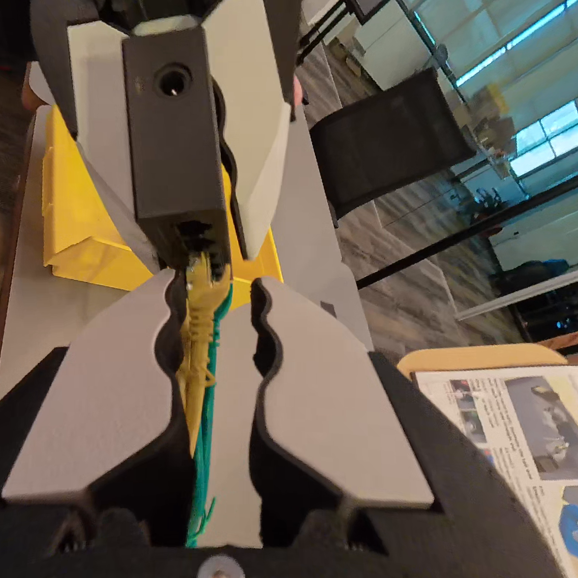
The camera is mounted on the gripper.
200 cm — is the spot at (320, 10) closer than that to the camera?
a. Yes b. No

b

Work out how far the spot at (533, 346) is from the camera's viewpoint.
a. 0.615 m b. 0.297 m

a

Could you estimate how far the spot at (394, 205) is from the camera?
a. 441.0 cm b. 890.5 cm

a

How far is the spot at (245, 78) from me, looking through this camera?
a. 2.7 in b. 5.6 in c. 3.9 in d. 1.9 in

b

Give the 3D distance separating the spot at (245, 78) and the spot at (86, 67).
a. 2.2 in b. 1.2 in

a

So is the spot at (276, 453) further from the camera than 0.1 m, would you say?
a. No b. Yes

a

